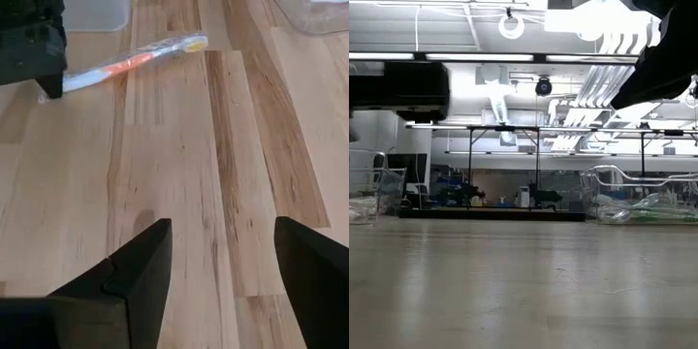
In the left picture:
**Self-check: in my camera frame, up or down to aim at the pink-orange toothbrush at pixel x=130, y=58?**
up

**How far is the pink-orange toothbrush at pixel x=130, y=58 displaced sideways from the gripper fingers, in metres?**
0.090 left

